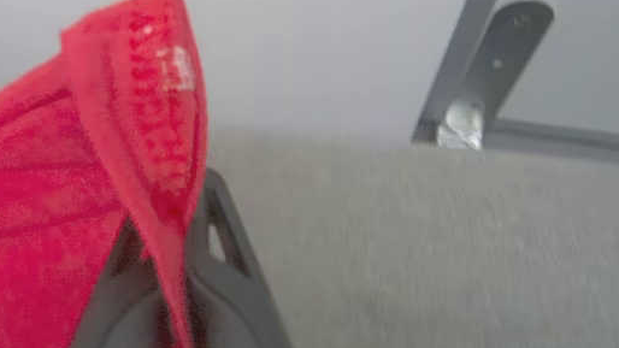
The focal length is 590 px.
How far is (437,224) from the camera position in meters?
0.279

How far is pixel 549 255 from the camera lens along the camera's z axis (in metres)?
0.281

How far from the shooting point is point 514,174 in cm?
30.2

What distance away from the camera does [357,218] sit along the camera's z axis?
0.274 meters

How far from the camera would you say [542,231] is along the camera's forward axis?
11.30 inches

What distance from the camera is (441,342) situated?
25.1 centimetres

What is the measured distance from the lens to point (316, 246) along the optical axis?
0.263 metres
